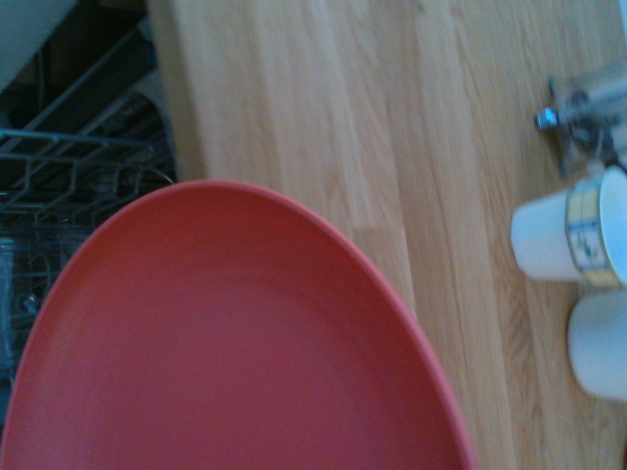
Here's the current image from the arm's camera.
In this picture, how far from the camera is the surface at column 475, row 34 in centimeters? Just the number. 45.1
Camera distance of the surface at column 536, row 110 in centimeters? Just the number. 50.6
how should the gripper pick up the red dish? Pinch it by the rim
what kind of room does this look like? It looks like a kitchen, with a dishwasher rack open beside the worktop.
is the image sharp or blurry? Somewhat blurry and grainy
